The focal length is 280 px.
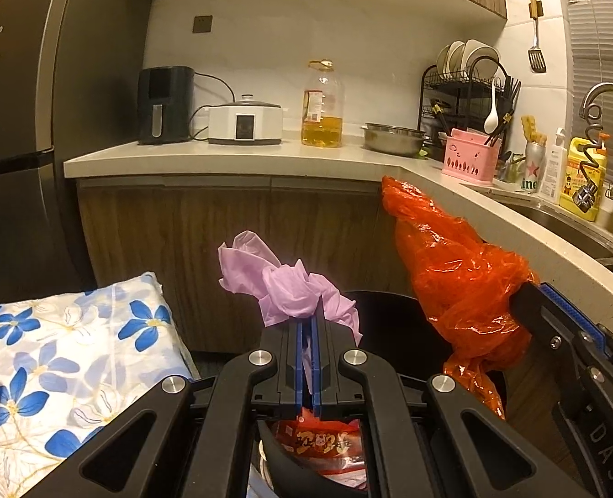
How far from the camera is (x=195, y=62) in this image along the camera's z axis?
37.97 inches

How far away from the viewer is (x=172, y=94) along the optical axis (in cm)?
84.3

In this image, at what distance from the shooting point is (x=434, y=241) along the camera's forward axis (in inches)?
5.08

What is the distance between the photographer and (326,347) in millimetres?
85

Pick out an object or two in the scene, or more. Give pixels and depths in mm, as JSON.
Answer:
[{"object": "kitchen counter", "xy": [263, 155], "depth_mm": 667}, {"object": "crumpled lilac plastic bag", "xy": [281, 287], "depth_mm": 101}, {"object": "oil bottle", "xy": [322, 105], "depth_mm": 931}, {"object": "floral-cloth table", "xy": [80, 347], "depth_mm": 261}, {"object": "black trash bin", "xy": [382, 315], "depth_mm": 316}]

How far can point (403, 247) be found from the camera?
0.14m

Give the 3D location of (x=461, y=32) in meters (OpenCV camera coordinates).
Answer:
(0.807, -1.105, 0.970)

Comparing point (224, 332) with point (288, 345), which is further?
point (224, 332)

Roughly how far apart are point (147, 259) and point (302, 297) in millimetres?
818

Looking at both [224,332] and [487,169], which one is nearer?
[487,169]

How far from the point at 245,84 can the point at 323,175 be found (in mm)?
683

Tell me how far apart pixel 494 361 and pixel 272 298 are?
0.12 metres

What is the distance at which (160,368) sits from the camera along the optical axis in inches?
10.64

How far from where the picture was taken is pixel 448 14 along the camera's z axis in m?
0.83

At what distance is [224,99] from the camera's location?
1.05 m

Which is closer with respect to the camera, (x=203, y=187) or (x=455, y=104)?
(x=203, y=187)

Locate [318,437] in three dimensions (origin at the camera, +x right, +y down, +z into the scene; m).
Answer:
(0.014, 0.222, 0.279)

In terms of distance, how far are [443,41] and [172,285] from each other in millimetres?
1599
